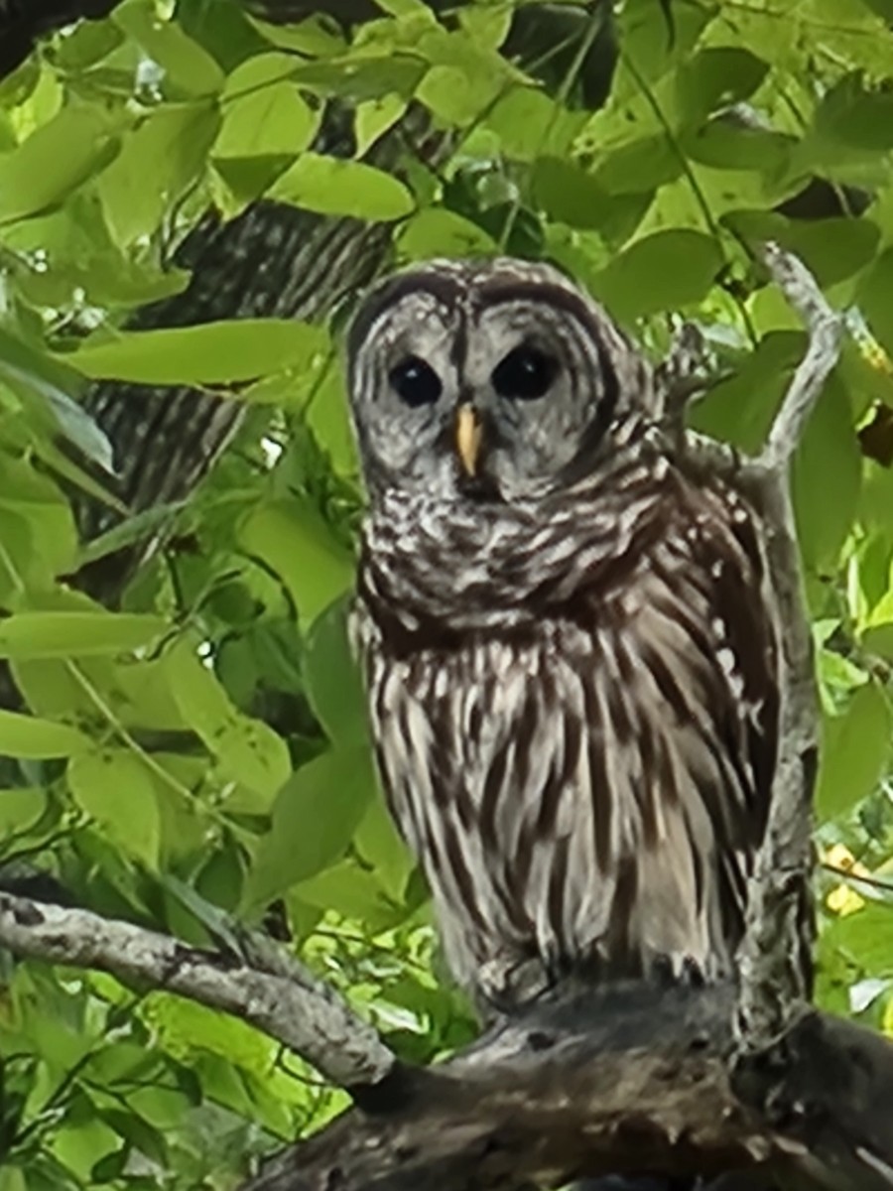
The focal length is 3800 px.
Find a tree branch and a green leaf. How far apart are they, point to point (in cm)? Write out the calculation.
Tree branch: pixel (798, 691), depth ≈ 157.6 cm
Green leaf: pixel (203, 351), depth ≈ 175.1 cm
Difference across the image ≈ 29.9 cm
Depth difference = 175.1 − 157.6 = 17.5 cm
Straight-line distance = √(difference across the image² + depth difference²) = √(29.9² + 17.5²) = 34.6 cm
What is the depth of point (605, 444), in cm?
175.2
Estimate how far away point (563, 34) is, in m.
2.100
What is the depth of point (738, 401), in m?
1.838
